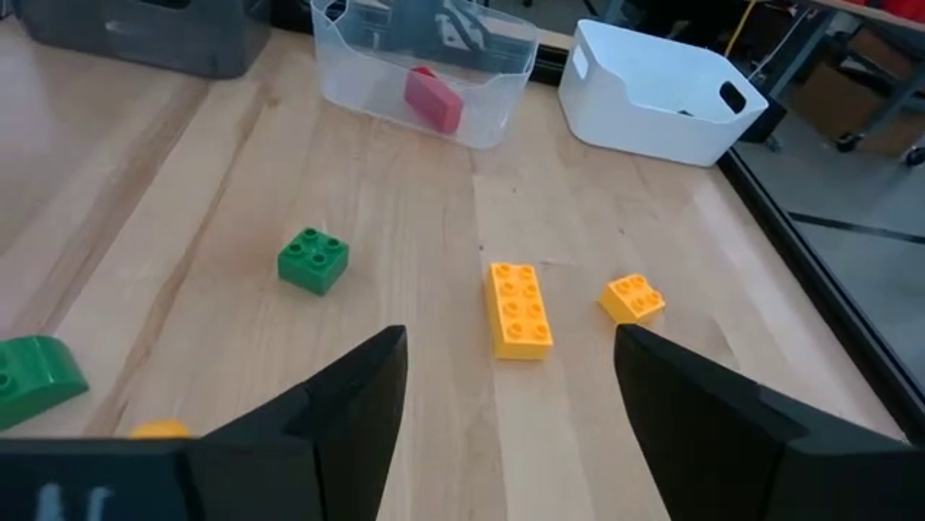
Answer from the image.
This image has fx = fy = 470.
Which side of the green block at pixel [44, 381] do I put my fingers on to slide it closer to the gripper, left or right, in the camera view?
left
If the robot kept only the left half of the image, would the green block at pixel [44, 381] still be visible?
yes
